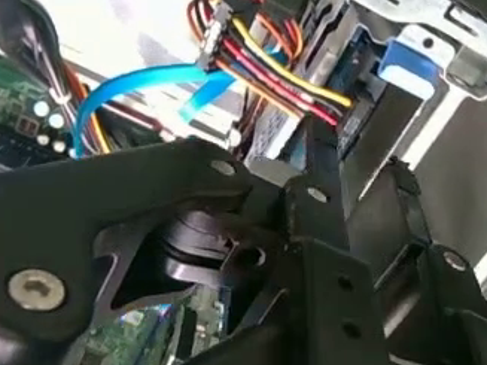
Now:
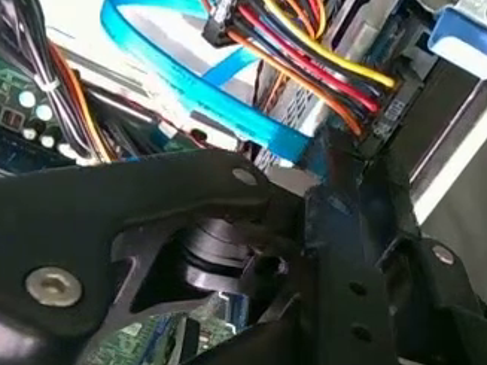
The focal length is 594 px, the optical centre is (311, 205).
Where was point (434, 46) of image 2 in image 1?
[382, 74]
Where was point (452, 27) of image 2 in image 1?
[396, 56]
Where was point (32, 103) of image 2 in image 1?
[45, 112]
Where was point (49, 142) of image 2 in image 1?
[61, 147]
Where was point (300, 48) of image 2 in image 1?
[274, 74]
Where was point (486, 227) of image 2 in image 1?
[449, 222]
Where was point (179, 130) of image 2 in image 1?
[177, 136]
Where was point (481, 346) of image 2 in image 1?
on the gripper
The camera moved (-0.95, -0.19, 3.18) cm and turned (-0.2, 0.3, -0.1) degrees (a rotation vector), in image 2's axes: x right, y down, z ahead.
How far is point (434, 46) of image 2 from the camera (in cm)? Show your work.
Same point in image 1: (382, 74)
Lens distortion: small
With the camera's turn undone = (382, 74) rotated by (0.2, -0.3, 0.1) degrees = (379, 72)
Disparity in x = 379 - 434 = -55 px
Pixels from centre = 379 - 311 = 68 px
Depth = (focal length * move right - pixels from centre * move ahead) / disparity = (594 * (-0.95) - 68 * 3.18) / (-55) = (-564.3 - 216.24) / (-55) = -780.54 / (-55) = 14.2 cm
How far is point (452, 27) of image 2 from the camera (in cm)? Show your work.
Same point in image 1: (396, 56)
Lens distortion: small
With the camera's turn undone = (396, 56) rotated by (0.2, -0.3, 0.1) degrees = (393, 54)
Disparity in x = 393 - 452 = -59 px
Pixels from centre = 393 - 311 = 82 px
Depth = (focal length * move right - pixels from centre * move ahead) / disparity = (594 * (-0.95) - 82 * 3.18) / (-59) = (-564.3 - 260.76) / (-59) = -825.06 / (-59) = 14.0 cm
